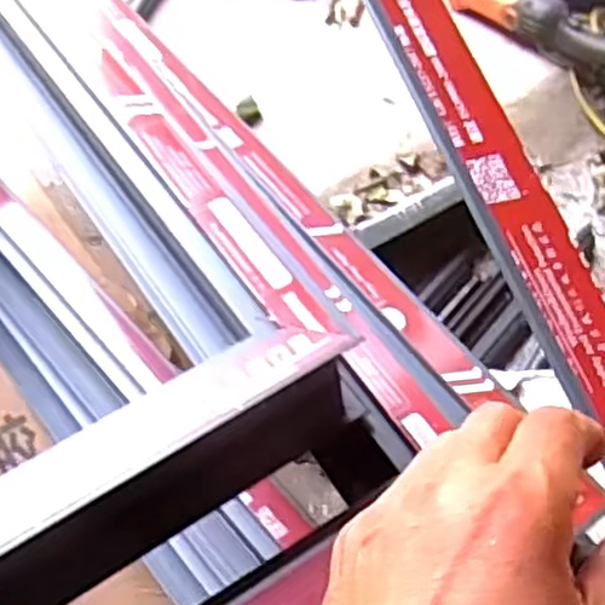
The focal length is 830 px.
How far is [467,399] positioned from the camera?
0.519 meters

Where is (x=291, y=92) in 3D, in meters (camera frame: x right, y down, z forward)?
(-0.010, -0.261, 1.049)

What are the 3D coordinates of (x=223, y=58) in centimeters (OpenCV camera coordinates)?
(-9.7, -31.4, 110.3)

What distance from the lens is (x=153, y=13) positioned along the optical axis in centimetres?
115.9

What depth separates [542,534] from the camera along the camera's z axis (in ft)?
0.753

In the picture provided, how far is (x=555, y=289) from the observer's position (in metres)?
0.370

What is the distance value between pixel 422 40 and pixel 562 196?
60.6 centimetres

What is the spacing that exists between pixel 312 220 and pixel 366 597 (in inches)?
16.24

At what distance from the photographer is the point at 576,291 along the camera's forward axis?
0.372 meters

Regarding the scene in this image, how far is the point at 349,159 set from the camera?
37.68 inches

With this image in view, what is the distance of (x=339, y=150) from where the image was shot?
0.968m

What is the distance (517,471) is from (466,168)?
0.189 m

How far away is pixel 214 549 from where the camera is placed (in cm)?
62.9

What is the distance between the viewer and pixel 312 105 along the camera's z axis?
1030 millimetres

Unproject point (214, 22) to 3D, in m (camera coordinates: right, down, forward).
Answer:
(-0.112, -0.375, 1.147)

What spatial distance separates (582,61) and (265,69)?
398mm
